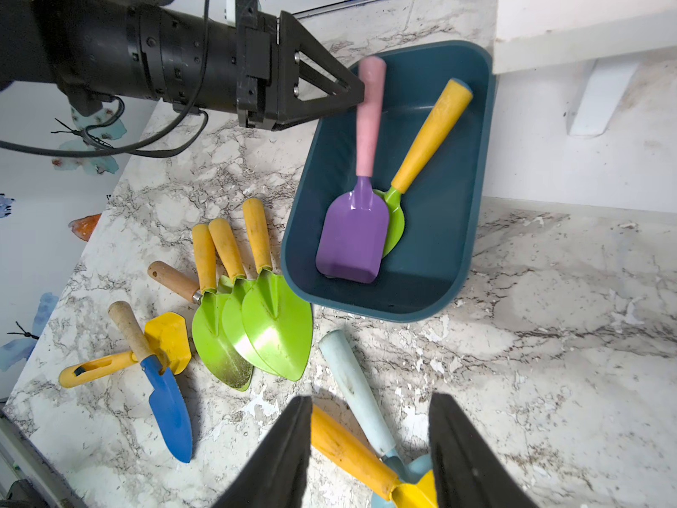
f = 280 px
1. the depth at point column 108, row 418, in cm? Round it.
about 39 cm
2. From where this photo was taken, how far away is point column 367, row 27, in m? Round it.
about 0.41 m
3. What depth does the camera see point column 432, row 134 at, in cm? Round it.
about 26 cm
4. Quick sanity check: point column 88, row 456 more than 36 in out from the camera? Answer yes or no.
no
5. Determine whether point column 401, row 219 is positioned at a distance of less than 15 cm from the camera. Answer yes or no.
no
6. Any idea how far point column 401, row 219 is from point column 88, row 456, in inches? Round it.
about 19 in
